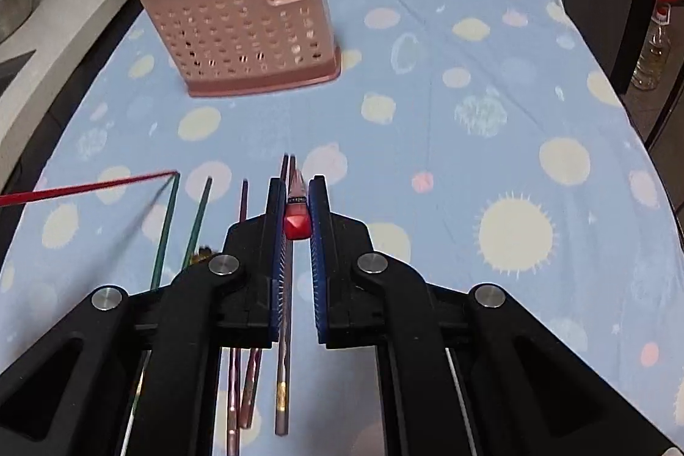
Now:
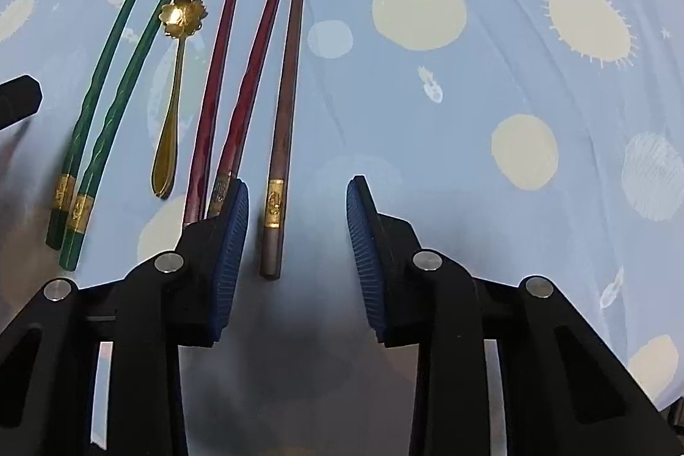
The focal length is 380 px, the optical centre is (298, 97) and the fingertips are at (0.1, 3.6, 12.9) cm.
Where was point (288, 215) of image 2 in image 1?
[290, 399]
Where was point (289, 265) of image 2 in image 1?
[294, 424]
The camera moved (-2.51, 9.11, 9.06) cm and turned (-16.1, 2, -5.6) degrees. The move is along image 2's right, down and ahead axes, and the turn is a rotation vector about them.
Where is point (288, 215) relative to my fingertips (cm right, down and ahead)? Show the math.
Match in image 1: (290, 399)
Lens distortion: too large to triangulate
Depth by eye ≈ 14.6 cm
Right of the camera ≈ -0.4 cm
Down from the camera ≈ 4.7 cm
From the fingertips = (right, down, depth) - fingertips = (-0.4, 4.7, 14.6) - (0.1, 3.6, 12.9) = (-0.5, 1.1, 1.7) cm
Would closing now pinch that exact spot? maybe
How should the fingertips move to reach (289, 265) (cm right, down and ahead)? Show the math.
Match in image 1: (294, 424)
Lens distortion: too large to triangulate
Depth by eye ≈ 13.5 cm
Right of the camera ≈ -0.4 cm
Down from the camera ≈ 6.4 cm
From the fingertips = (right, down, depth) - fingertips = (-0.4, 6.4, 13.5) - (0.1, 3.6, 12.9) = (-0.5, 2.8, 0.6) cm
Would closing now pinch that exact spot? no
